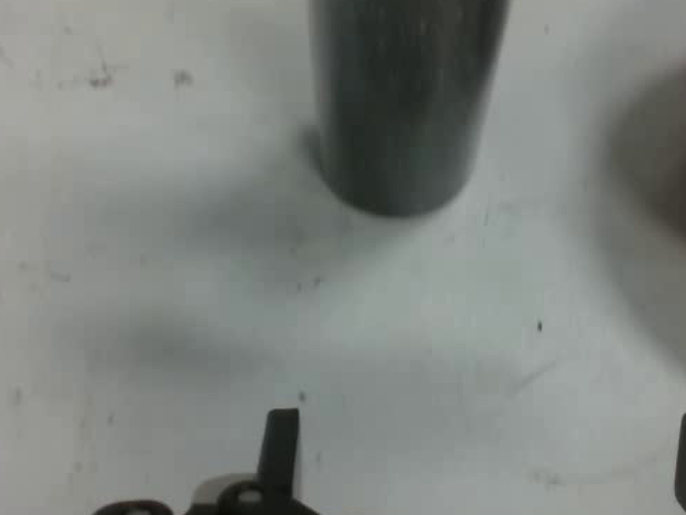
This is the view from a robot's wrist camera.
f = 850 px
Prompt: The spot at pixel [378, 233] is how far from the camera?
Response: Looks like 33.6 centimeters.

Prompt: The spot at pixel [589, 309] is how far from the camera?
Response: Looks like 32.0 centimeters.

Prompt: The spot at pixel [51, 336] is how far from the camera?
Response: Looks like 32.0 centimeters.

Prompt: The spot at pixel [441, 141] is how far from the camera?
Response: Looks like 29.5 centimeters.

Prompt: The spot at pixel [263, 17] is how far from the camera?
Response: Looks like 38.3 centimeters.

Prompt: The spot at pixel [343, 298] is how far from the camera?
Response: Looks like 32.4 centimeters.

